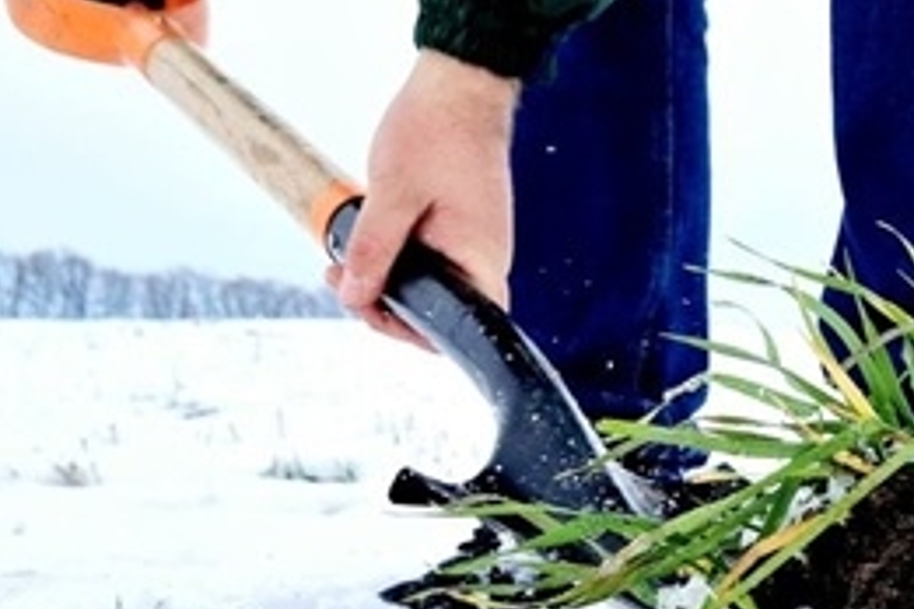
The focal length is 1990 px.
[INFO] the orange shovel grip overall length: 0.5 feet
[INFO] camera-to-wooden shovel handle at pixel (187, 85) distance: 4.3 feet
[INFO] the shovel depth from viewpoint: 3.8 feet
